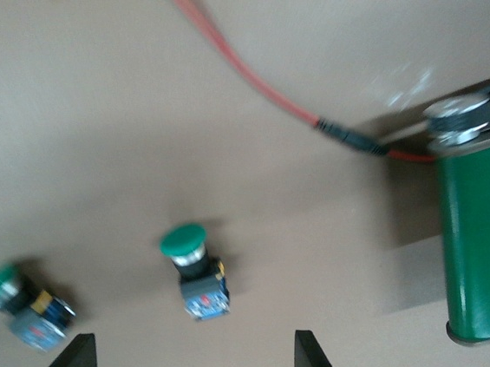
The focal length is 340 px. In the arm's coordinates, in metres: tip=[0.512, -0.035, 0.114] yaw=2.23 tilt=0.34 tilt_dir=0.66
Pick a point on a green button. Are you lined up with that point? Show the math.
Green button: pixel (184, 239)
Where the gripper would land: (204, 233)
Gap right in the picture ≈ -0.016 m
Gap up in the picture ≈ -0.004 m
Picture right, in the arm's axes = (cos(yaw), sin(yaw)) = (cos(2.23), sin(2.23)) = (-0.612, 0.790)
Picture up, in the arm's axes = (-sin(yaw), cos(yaw)) = (-0.790, -0.612)
Move = gap right × picture right + gap up × picture up = -0.016 × (-0.612, 0.790) + (-0.004) × (-0.790, -0.612) = (0.013, -0.010) m
New position = tip + move = (0.512, -0.035) + (0.013, -0.010) = (0.525, -0.045) m
Length of the move = √(0.013² + (-0.010)²) = 0.016 m
Lined up (within 0.02 m)? 0.016 < 0.02, so yes
